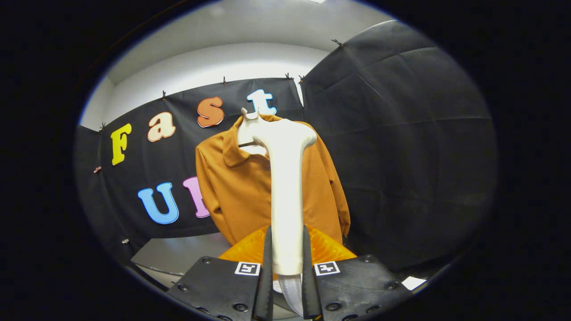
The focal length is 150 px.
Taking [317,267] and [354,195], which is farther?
[354,195]

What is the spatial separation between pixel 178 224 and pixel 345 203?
3.368 feet

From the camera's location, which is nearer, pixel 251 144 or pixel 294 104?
pixel 251 144

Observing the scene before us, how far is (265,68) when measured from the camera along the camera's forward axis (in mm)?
1112

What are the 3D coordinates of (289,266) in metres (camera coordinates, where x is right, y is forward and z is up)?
(0.001, 0.094, -0.095)

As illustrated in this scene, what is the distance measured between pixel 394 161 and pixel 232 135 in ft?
2.258

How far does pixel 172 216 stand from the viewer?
2.274 feet

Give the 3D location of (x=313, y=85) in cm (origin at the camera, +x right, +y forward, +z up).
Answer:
(21.4, 103.9, 78.2)

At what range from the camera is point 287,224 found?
11.7 centimetres

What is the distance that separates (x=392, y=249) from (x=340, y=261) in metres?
0.882

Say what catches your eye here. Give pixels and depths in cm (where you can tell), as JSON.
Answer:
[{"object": "black cloth wall", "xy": [392, 147], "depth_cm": 55.8}, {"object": "white hanger", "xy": [247, 129]}, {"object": "clear ribbed hose", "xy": [290, 292]}]

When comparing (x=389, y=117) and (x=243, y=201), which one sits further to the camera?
(x=389, y=117)

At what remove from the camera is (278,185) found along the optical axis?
0.135 metres

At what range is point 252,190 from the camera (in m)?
0.405

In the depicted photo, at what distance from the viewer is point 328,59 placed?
2.507ft

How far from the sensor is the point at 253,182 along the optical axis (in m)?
0.407

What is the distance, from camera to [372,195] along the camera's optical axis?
2.363ft

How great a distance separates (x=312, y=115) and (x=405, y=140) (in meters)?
0.850
